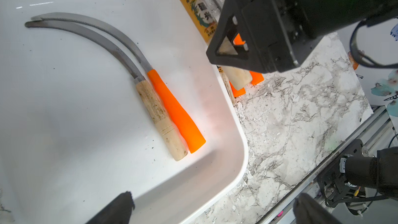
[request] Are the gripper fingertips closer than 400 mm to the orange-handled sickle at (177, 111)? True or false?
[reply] True.
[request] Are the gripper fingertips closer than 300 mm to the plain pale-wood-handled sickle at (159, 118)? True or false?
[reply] True.
